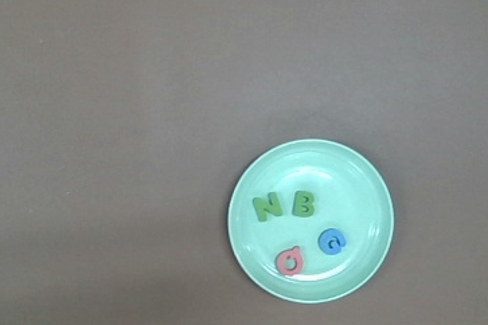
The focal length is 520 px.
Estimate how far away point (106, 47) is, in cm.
63.8
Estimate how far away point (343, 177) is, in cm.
63.9
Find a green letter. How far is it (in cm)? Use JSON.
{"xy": [262, 206], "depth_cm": 64.1}
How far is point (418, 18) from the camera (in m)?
0.632
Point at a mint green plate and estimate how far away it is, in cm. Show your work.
Position in the image: (311, 208)
Opposite edges: (229, 221), (393, 221)
Size in pixels = 393 − 229 = 164 px
True size ≈ 19.7 cm
Depth = focal length × true size ÷ size in pixels = 520 × 19.7 ÷ 164 = 62.5 cm
